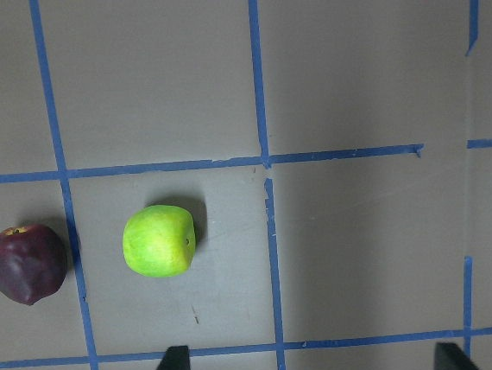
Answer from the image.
- Suppose wrapping paper unrolled sideways across the frame reached the dark maroon apple at (33, 255) first and the green apple at (158, 233) second. Which edge, right or left, did it start at?
= left
- After img = np.flipud(img), which side of the dark maroon apple at (33, 255) is the green apple at (158, 233) on, left or right?
= right
